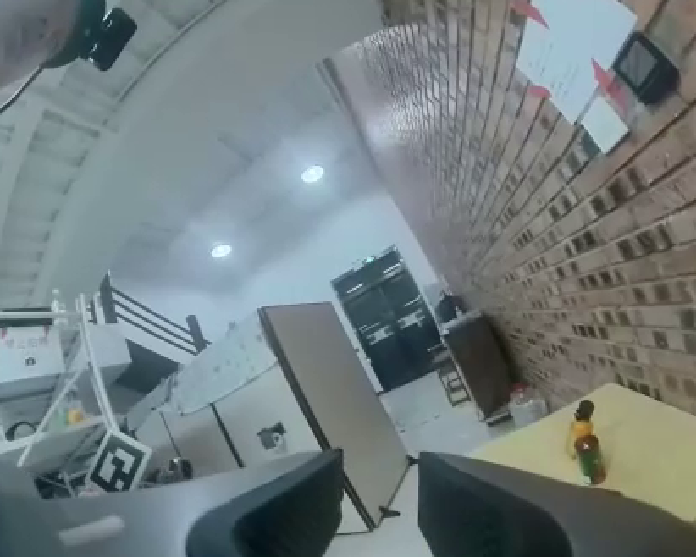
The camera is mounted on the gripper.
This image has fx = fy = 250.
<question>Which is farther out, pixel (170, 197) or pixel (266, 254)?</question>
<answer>pixel (266, 254)</answer>
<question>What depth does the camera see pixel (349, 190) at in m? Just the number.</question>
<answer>6.22</answer>
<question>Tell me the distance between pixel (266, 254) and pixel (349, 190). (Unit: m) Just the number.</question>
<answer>2.62</answer>
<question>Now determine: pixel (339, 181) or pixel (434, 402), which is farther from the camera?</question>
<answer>pixel (339, 181)</answer>
